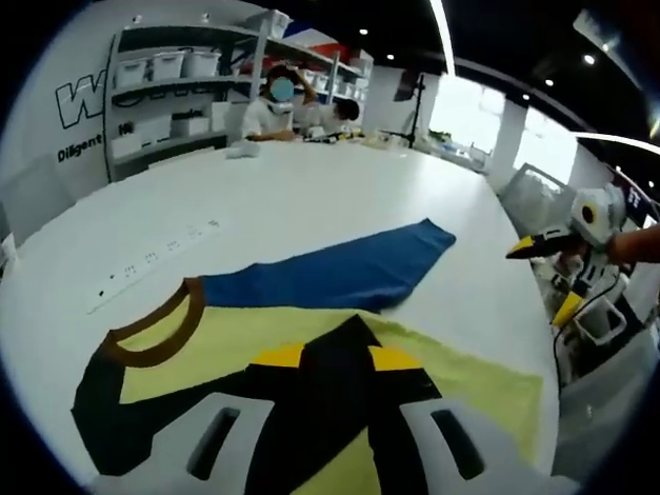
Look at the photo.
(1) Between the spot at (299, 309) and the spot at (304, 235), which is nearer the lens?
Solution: spot at (299, 309)
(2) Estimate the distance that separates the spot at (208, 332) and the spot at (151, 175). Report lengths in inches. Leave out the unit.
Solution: 27.0
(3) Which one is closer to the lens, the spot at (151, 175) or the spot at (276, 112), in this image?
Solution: spot at (151, 175)
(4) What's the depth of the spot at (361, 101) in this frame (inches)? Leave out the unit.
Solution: 155.0
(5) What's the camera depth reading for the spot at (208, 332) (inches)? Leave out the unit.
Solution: 7.1
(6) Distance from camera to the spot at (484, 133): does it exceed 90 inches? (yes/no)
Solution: Yes
